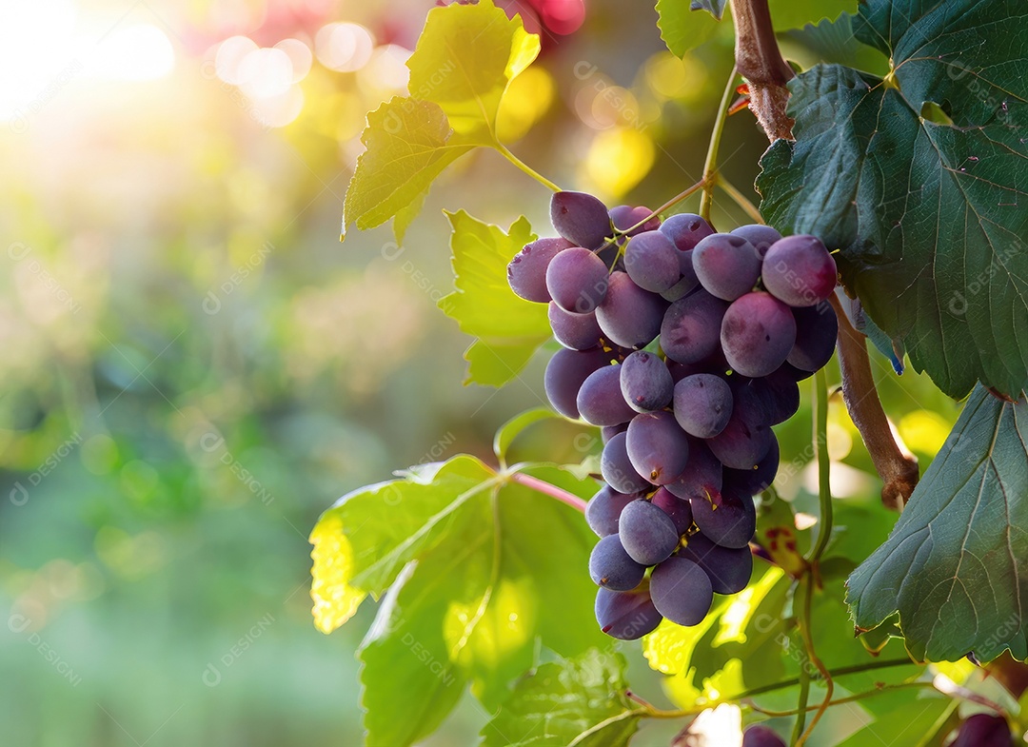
Euclidean the green stem at (x=712, y=149)–the bunch of purple grapes at (x=675, y=386)	87mm
grip width for the bunch of purple grapes	86mm
the bunch of purple grapes max extent	125mm
the single round grape at (x=757, y=334) span across	23mm
closest to lens, the brown vine stem at (x=873, y=415) or the single round grape at (x=757, y=334)	The single round grape
the brown vine stem at (x=873, y=415) grip opening	10mm
